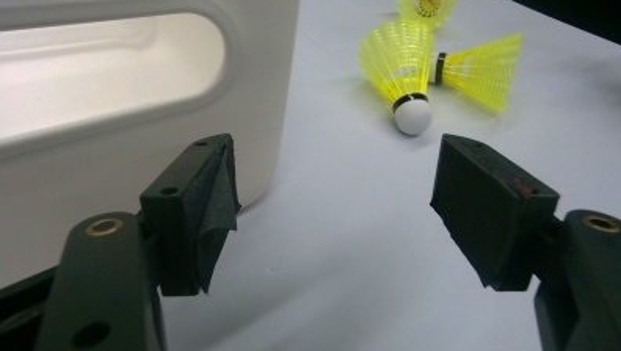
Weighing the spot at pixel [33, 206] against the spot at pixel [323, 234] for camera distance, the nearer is the spot at pixel [33, 206].
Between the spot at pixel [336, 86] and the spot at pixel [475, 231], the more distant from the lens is the spot at pixel [336, 86].
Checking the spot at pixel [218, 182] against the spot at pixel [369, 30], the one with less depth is the spot at pixel [218, 182].
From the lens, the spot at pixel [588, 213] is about 7.2 cm away.
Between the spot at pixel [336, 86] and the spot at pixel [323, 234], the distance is 15.1 cm.
